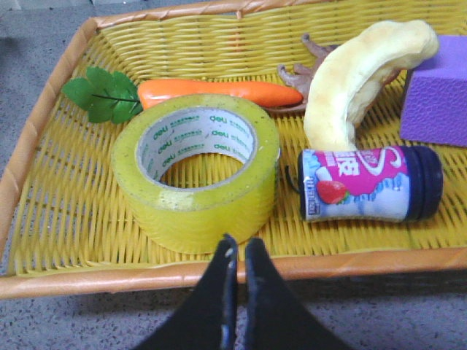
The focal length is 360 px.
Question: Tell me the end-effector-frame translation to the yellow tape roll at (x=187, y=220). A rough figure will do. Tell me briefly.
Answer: It's 3 cm left, 3 cm down and 9 cm forward.

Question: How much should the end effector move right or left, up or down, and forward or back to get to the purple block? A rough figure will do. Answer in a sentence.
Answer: In gripper coordinates, the offset from the fingertips to the purple block is 15 cm right, 1 cm up and 17 cm forward.

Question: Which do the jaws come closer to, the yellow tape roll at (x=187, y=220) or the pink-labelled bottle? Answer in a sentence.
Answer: Relative to the fingertips, the closer of the yellow tape roll and the pink-labelled bottle is the yellow tape roll.

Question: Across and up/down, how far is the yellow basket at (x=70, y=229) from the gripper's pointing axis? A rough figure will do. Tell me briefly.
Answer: You'd move 11 cm left and 5 cm down.

